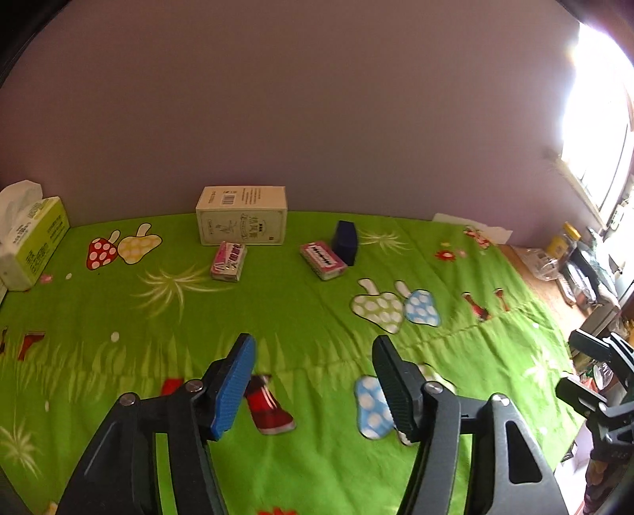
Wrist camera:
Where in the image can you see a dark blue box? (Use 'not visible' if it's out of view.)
(346,242)
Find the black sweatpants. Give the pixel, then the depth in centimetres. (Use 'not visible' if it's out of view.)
not visible
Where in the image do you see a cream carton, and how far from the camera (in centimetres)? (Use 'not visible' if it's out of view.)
(242,216), 23.9 cm
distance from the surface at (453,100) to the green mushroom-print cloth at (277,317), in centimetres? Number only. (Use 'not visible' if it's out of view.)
36.5
